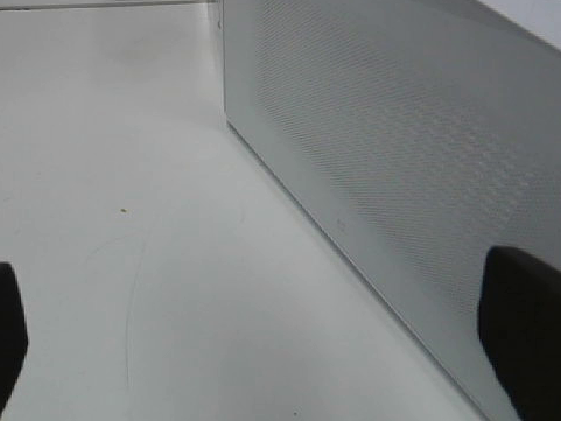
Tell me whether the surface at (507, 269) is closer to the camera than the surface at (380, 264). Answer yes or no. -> Yes
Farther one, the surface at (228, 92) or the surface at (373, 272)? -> The surface at (228, 92)
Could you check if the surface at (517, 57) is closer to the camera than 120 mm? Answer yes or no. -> No
